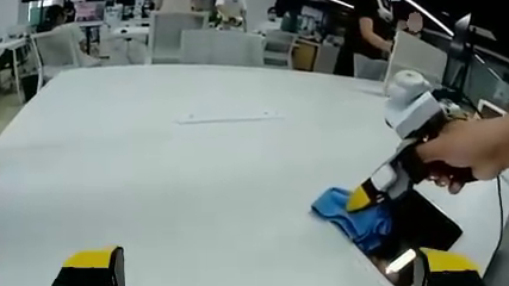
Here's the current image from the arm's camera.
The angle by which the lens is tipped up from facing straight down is 63 deg.
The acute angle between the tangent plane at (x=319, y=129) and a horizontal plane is 0 deg.
